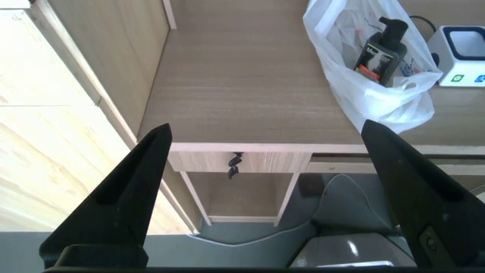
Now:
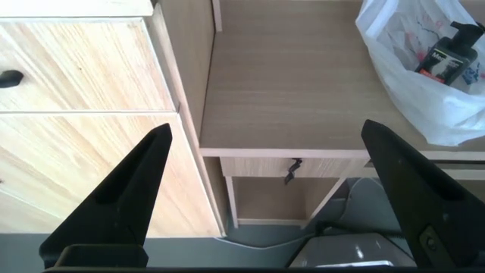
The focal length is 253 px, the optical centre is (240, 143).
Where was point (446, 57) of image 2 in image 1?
[378, 52]
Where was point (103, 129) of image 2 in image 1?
[30, 123]
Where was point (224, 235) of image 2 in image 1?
[196, 232]
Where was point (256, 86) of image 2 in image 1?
[202, 82]
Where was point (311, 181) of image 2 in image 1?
[279, 178]
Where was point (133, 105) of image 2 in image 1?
[51, 99]
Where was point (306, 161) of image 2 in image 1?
[249, 155]
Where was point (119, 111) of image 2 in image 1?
[39, 104]
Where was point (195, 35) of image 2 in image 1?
[126, 31]
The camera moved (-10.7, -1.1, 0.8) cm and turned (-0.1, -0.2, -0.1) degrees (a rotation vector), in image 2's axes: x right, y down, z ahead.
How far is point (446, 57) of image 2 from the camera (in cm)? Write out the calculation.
Same point in image 1: (378, 52)
Lens distortion: small
Without the rotation = (378, 52) rotated by (0.1, 0.2, 0.1) degrees = (379, 52)
Parallax in x = 379 - 446 = -67 px
Pixels from centre = 379 - 240 = 139 px
Depth = (focal length * move right - pixels from centre * move ahead) / parallax = (253 * (-10.7) - 139 * 0.8) / (-67) = (-2707.1 - 111.2) / (-67) = -2818.3 / (-67) = 42.1 cm
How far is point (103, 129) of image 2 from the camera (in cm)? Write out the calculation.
Same point in image 1: (30, 123)
Lens distortion: small
Without the rotation = (30, 123) rotated by (0.1, 0.2, 0.1) degrees = (31, 122)
Parallax in x = 31 - 103 = -72 px
Pixels from centre = 31 - 240 = -209 px
Depth = (focal length * move right - pixels from centre * move ahead) / parallax = (253 * (-10.7) - (-209) * 0.8) / (-72) = (-2707.1 - (-167.2)) / (-72) = -2539.9 / (-72) = 35.3 cm
